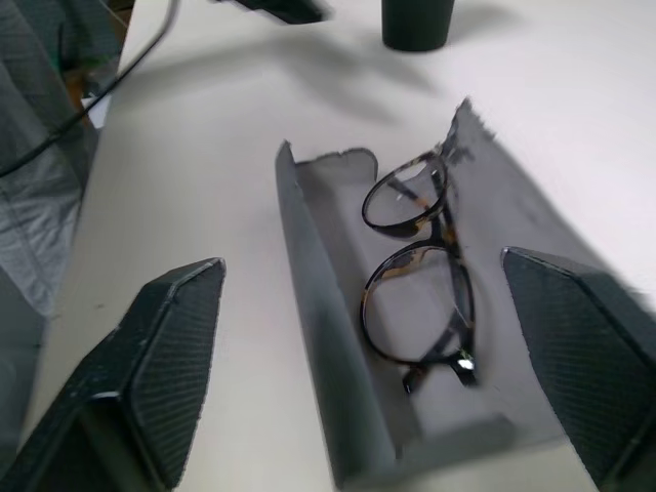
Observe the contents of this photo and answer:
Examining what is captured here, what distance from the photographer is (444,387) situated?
0.153m

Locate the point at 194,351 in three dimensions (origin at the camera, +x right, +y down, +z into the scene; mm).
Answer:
(-25, 21, 78)

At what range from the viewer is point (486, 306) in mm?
176

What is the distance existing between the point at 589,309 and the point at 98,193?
10.42 inches

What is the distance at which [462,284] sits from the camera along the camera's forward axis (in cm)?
18.5

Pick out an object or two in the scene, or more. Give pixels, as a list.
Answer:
- grey case (325,378)
- glasses (419,278)

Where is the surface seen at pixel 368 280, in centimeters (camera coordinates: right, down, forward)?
(2.1, 1.8, 19.0)

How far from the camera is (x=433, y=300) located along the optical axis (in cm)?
18.1

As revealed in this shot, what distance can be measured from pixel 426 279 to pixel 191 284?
0.436ft

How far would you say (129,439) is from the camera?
5.8cm

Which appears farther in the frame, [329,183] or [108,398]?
[329,183]

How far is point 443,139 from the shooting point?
0.260 meters

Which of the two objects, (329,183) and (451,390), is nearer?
(451,390)

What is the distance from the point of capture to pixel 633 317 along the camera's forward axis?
6.3cm

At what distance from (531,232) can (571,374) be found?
0.404 ft

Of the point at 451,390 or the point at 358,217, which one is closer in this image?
the point at 451,390

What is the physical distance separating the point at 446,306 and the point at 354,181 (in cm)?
9.5

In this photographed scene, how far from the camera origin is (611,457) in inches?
2.50
